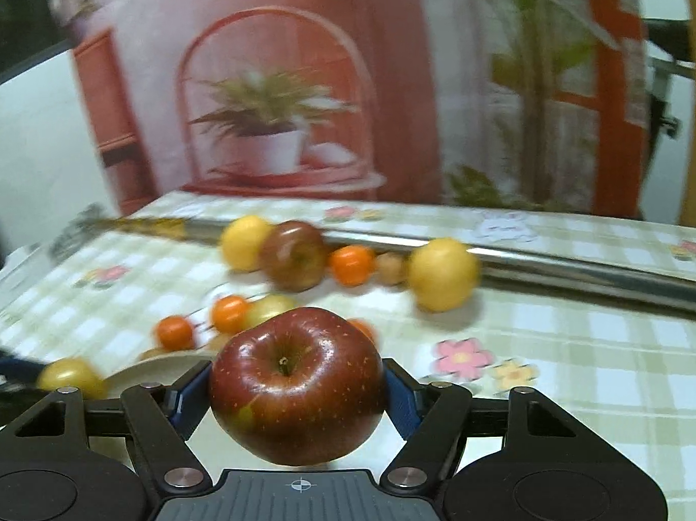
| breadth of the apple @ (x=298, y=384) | 56 millimeters |
